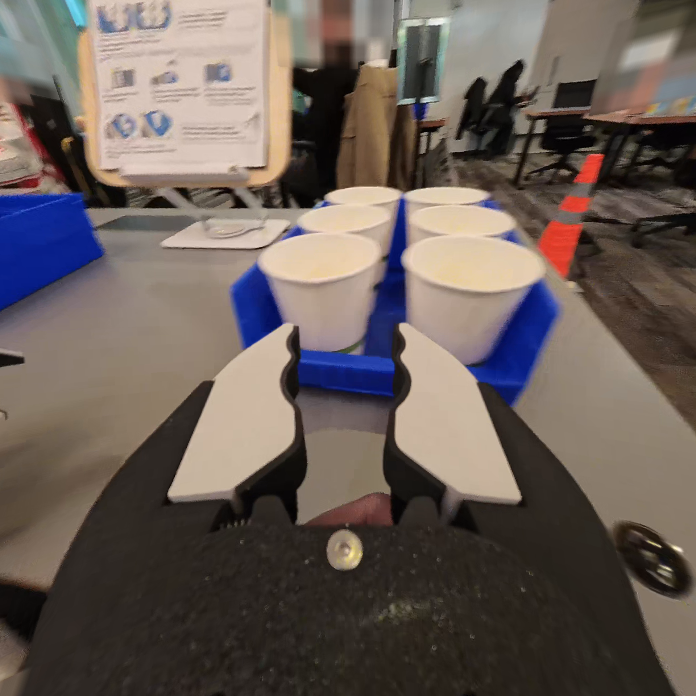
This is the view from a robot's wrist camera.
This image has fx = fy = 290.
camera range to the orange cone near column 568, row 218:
1.43 meters.
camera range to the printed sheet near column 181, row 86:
0.44 meters.
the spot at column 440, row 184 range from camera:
2.16 meters.
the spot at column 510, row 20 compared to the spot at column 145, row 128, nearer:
The spot at column 145, row 128.
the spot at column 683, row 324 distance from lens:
1.45 meters.
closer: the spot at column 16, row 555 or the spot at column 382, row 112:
The spot at column 16, row 555.
